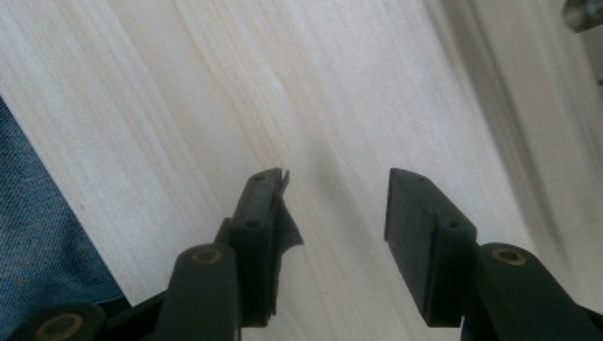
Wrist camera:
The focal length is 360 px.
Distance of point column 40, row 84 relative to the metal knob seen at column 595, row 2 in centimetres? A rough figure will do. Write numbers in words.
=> seventeen centimetres
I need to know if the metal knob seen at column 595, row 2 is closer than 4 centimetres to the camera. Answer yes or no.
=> no
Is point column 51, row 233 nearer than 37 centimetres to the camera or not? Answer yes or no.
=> yes
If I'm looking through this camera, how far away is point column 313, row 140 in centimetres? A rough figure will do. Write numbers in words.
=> fourteen centimetres
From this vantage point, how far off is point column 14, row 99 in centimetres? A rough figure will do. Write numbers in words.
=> thirteen centimetres
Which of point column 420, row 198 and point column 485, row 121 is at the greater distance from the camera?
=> point column 485, row 121
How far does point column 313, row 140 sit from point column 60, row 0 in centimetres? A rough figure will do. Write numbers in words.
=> ten centimetres
